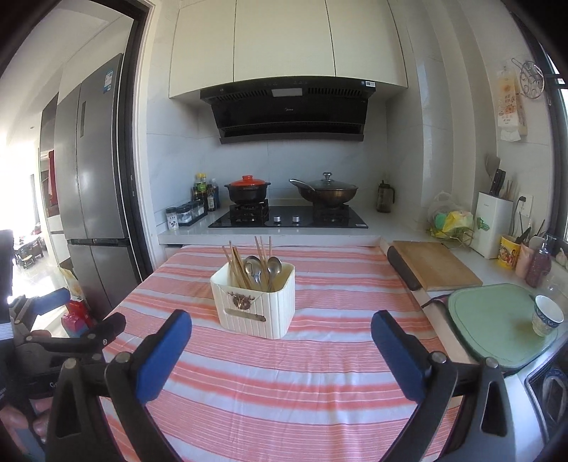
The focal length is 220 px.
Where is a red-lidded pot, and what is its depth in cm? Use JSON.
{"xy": [249, 189], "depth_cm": 107.4}
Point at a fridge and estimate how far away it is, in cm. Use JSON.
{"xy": [107, 270], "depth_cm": 102.6}
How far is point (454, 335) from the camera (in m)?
0.30
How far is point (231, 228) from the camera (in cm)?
97.7
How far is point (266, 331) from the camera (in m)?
0.43
